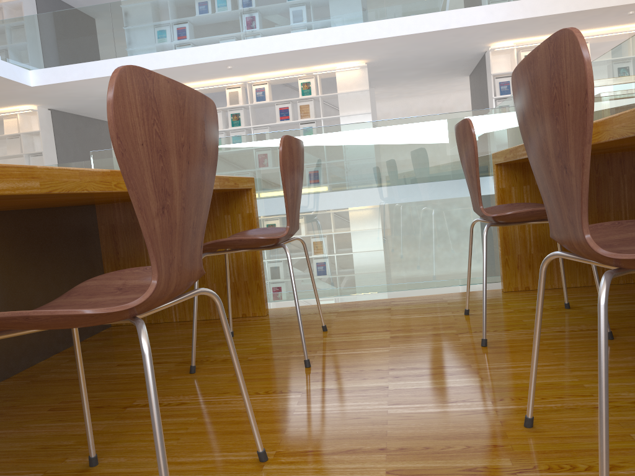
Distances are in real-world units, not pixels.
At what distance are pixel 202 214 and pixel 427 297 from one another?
5.60 ft

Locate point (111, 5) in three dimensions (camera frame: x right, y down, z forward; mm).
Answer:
(-2771, -3130, 7392)

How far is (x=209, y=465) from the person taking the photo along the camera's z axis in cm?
108

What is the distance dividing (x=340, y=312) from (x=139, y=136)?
1.73 m

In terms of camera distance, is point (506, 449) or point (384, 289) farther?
point (384, 289)

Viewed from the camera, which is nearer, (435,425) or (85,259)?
(435,425)

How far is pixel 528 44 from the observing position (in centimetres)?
763

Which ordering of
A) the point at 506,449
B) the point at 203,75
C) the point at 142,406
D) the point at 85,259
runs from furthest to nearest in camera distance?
the point at 203,75, the point at 85,259, the point at 142,406, the point at 506,449

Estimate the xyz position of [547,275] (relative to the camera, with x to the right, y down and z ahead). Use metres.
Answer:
(0.99, 0.16, 2.36)

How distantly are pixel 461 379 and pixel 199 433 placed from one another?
0.67 meters

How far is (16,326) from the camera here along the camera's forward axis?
0.71m

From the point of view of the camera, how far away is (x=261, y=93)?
27.3 feet

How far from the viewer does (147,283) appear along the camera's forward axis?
1.02 m

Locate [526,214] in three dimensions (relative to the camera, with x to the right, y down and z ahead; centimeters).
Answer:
(62, -7, 164)

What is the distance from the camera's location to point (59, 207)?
86.4 inches

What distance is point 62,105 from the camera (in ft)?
29.5

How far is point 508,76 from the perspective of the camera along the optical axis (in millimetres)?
7966

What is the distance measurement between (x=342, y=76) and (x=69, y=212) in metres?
6.45

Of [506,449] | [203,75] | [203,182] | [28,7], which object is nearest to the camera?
[203,182]

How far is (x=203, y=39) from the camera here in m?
7.26

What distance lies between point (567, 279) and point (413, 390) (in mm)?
1304

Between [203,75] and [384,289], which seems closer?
[384,289]

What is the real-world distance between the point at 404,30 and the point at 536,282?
205 inches
